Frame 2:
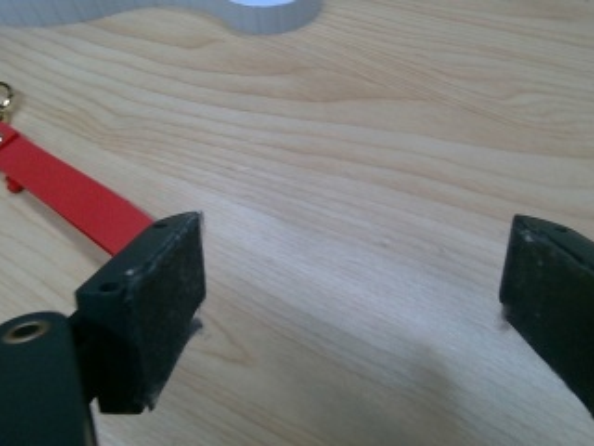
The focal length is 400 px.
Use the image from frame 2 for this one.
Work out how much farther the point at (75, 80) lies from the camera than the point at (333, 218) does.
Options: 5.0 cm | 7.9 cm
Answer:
5.0 cm
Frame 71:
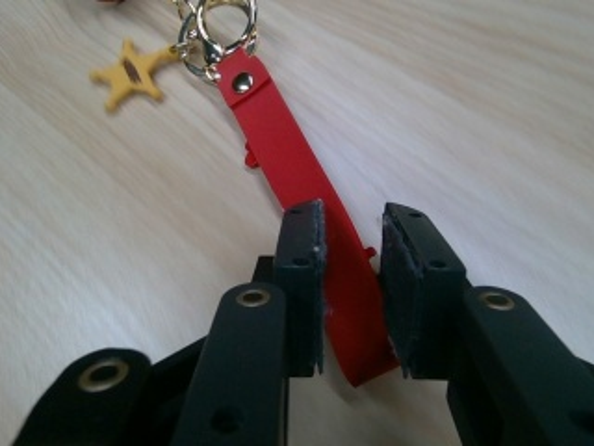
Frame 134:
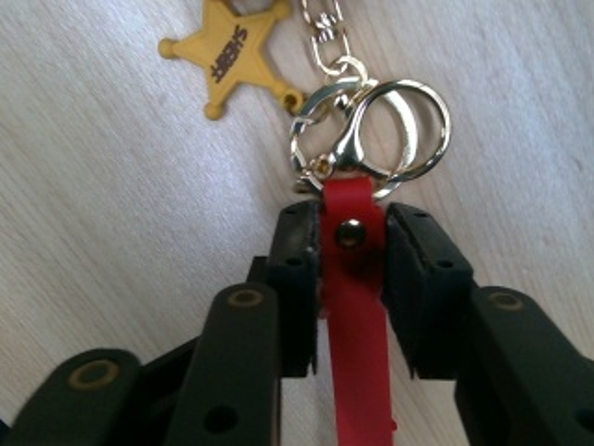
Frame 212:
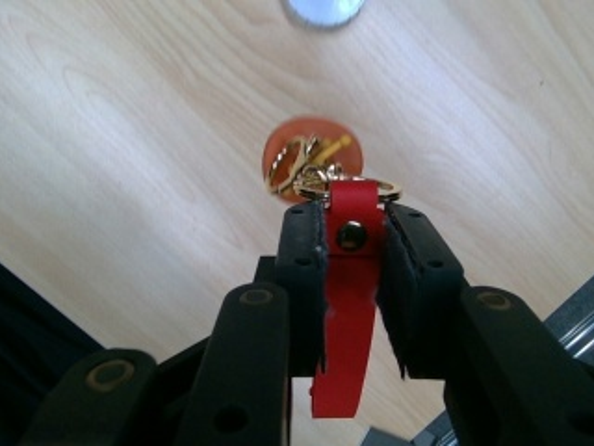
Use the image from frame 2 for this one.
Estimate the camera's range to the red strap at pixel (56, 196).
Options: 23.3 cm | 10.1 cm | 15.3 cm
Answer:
15.3 cm
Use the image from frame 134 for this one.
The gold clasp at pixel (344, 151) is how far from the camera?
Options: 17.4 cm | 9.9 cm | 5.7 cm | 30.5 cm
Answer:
9.9 cm
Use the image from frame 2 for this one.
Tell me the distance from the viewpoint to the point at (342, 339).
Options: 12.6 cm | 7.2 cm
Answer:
12.6 cm
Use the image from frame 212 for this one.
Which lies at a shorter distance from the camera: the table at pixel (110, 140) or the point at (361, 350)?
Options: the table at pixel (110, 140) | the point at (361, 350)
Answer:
the point at (361, 350)
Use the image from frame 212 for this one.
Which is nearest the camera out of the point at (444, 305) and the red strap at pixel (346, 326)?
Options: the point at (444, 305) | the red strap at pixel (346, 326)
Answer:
the point at (444, 305)
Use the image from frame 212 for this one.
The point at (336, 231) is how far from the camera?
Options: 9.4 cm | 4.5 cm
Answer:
9.4 cm
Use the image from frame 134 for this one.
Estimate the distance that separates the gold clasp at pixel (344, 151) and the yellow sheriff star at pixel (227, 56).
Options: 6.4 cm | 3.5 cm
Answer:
3.5 cm
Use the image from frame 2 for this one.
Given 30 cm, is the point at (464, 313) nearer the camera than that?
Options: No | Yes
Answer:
Yes
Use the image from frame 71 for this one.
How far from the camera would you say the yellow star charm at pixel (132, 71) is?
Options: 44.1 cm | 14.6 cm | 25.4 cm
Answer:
14.6 cm
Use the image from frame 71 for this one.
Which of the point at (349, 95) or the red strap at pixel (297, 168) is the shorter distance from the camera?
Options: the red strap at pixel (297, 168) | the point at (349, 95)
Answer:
the red strap at pixel (297, 168)
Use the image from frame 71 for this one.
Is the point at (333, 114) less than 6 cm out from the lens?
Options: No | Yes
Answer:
No
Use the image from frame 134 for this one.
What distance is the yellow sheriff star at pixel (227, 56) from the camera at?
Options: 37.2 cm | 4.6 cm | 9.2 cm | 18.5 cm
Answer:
9.2 cm
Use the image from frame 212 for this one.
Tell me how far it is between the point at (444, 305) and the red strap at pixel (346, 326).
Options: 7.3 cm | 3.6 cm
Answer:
3.6 cm
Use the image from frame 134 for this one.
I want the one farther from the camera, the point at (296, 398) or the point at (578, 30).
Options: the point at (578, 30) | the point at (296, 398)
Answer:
the point at (296, 398)
